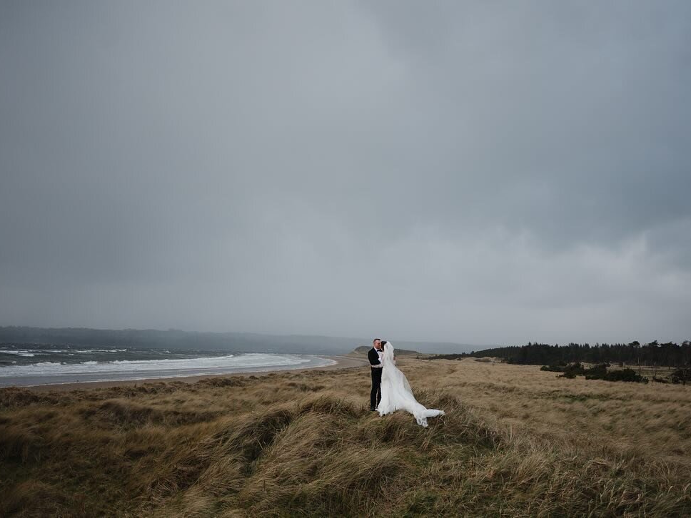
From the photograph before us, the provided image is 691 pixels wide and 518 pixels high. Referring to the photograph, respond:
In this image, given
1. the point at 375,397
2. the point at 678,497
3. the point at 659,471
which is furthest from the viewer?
the point at 375,397

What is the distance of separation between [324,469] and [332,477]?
0.40m

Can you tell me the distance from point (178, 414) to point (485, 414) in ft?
34.2

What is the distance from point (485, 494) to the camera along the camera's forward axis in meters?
4.87

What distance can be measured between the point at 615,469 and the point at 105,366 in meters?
56.9

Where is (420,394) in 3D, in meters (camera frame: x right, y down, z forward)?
(2.01, 3.63, 9.92)

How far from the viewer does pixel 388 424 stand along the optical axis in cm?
757

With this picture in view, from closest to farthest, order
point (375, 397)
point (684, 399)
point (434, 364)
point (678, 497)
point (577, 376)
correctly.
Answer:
point (678, 497), point (375, 397), point (684, 399), point (577, 376), point (434, 364)

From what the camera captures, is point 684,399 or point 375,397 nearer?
point 375,397

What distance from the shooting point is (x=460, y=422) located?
302 inches

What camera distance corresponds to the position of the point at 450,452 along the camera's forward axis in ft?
21.3

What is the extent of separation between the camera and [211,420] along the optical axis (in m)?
13.0

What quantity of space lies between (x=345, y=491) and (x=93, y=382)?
3350 centimetres

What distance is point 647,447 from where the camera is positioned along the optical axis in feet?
34.5

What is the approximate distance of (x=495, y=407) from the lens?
1711 centimetres

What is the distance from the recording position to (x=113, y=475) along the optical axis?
7.65m

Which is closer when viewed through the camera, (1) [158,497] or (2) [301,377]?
(1) [158,497]

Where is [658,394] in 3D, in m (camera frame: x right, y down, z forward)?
(16.36, 7.13, 18.75)

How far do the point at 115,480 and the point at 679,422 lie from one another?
1874 cm

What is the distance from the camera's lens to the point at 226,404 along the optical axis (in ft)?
55.3

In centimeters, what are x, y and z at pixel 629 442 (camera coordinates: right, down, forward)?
(948, 613, 1200)

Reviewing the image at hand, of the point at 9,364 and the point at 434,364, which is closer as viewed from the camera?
the point at 9,364

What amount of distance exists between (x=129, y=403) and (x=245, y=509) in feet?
37.2
